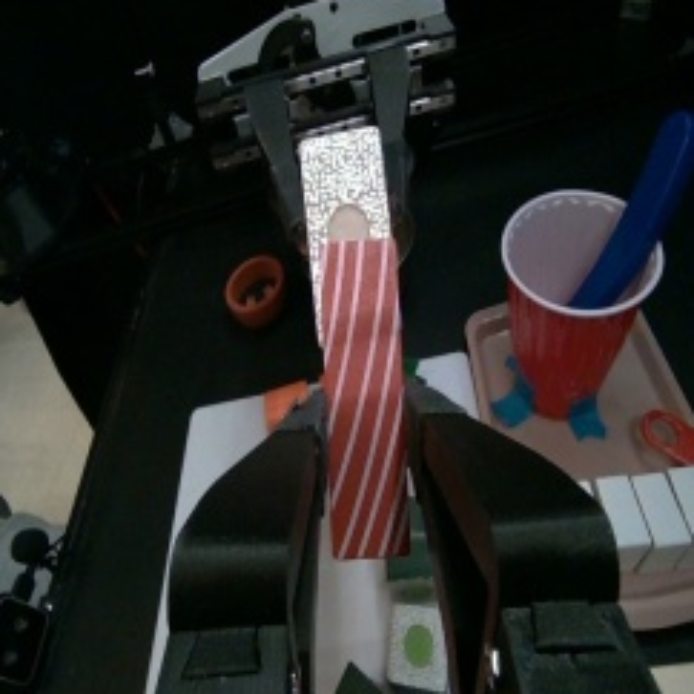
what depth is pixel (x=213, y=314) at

53 centimeters

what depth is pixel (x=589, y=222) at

32 centimeters

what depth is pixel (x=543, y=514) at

7 centimeters

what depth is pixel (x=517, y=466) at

9 centimeters

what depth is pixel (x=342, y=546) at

14 centimeters

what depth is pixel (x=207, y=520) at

8 centimeters

